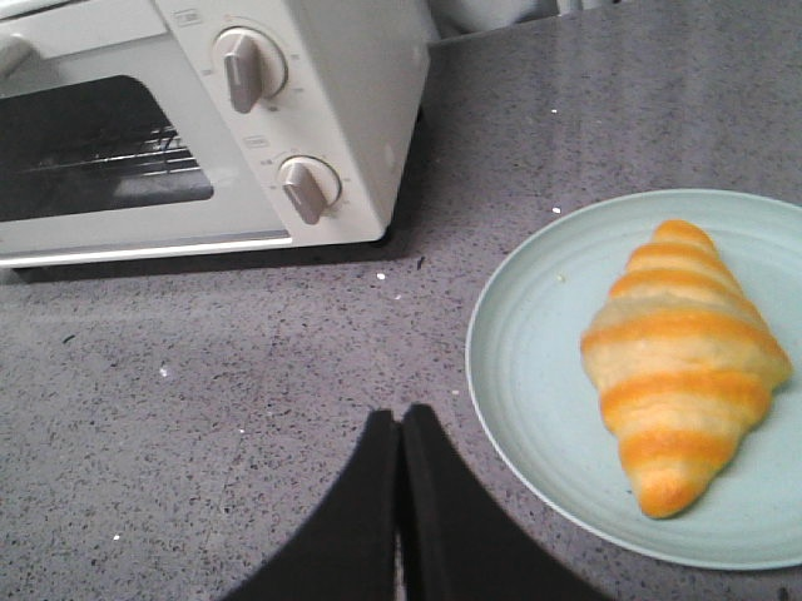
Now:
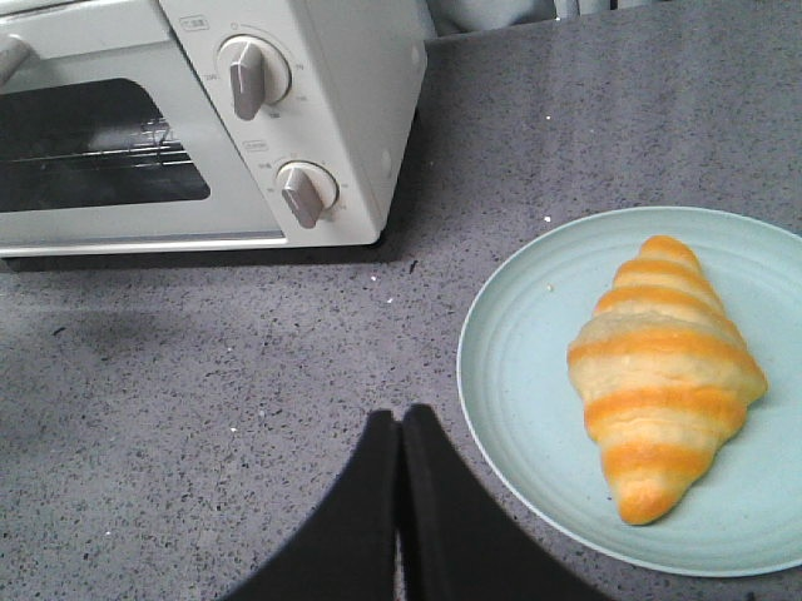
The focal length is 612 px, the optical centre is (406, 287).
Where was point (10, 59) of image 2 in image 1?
[11, 57]
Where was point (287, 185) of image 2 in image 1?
[288, 180]
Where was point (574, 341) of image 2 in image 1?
[587, 328]
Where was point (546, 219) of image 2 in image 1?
[555, 210]
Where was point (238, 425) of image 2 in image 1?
[246, 426]
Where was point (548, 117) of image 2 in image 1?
[553, 110]
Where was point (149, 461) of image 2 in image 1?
[157, 465]
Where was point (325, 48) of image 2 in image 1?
[323, 39]
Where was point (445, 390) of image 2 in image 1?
[455, 385]
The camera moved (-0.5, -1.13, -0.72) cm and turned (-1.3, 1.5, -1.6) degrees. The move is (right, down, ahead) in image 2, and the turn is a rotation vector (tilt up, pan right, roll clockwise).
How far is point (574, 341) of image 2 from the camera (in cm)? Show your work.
Match in image 1: (587, 328)
Lens distortion: small
Without the rotation = (587, 328) rotated by (1.3, -1.5, 1.6) degrees = (568, 319)
Shift in y = 319 − 341 = -22 px
Pixels from centre = 319 − 287 = 32 px
Depth = (focal length × move down − pixels from centre × move ahead) ÷ shift = (612 × (-1.13) − 32 × (-0.72)) ÷ (-22) = (-691.56 − (-23.04)) ÷ (-22) = -668.52 ÷ (-22) = 30.4 cm
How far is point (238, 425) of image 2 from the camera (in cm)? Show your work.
Match in image 1: (246, 426)
Lens distortion: small
Without the rotation = (246, 426) rotated by (1.3, -1.5, 1.6) degrees = (226, 408)
Shift in y = 408 − 425 = -17 px
Pixels from centre = 408 − 287 = 121 px
Depth = (focal length × move down − pixels from centre × move ahead) ÷ shift = (612 × (-1.13) − 121 × (-0.72)) ÷ (-17) = (-691.56 − (-87.12)) ÷ (-17) = -604.44 ÷ (-17) = 35.6 cm
